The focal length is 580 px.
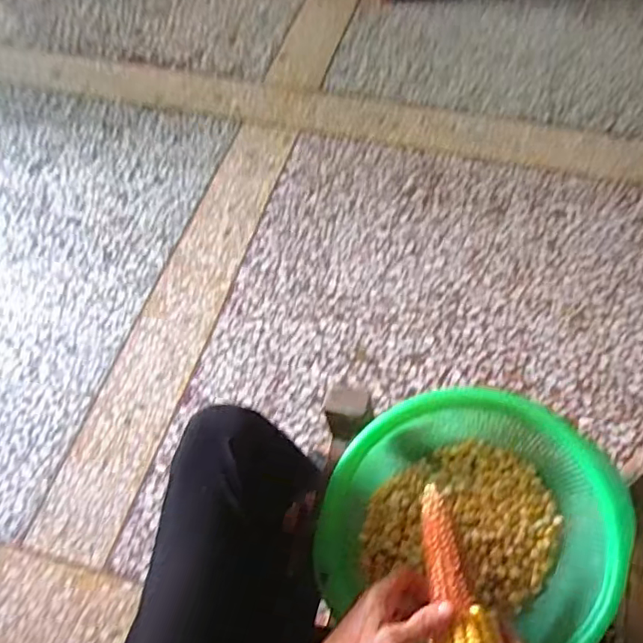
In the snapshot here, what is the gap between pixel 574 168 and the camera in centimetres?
127.6

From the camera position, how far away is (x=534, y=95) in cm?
143.7

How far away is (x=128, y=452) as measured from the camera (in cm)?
101.3

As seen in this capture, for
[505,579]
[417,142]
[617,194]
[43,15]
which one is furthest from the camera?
[43,15]

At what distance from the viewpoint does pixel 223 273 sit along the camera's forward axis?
1.203 m

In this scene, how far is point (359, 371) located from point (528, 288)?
0.379 metres

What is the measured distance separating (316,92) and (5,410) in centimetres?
101.6

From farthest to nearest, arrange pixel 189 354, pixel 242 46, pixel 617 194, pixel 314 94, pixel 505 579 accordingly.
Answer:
pixel 242 46 > pixel 314 94 > pixel 617 194 > pixel 189 354 > pixel 505 579

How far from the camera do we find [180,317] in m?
1.158

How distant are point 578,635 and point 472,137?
1.149 metres

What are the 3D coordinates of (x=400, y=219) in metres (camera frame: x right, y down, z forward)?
(0.177, -0.211, 1.248)

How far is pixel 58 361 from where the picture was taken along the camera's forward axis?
1131 millimetres

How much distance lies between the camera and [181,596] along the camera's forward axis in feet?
1.493

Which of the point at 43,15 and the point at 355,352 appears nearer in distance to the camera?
the point at 355,352

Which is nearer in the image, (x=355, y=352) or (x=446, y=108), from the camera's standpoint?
(x=355, y=352)

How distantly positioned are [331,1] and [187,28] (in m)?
0.409

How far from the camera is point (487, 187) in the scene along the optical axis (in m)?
1.271

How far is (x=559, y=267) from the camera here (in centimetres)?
113.6

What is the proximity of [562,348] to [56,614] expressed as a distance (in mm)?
947

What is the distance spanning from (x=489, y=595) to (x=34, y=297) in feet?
3.447

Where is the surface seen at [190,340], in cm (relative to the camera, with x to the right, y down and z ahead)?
(-24.1, 4.4, 112.1)

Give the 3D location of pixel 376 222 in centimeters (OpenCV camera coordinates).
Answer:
(12.4, -20.4, 125.1)

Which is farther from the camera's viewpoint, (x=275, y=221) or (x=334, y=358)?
(x=275, y=221)
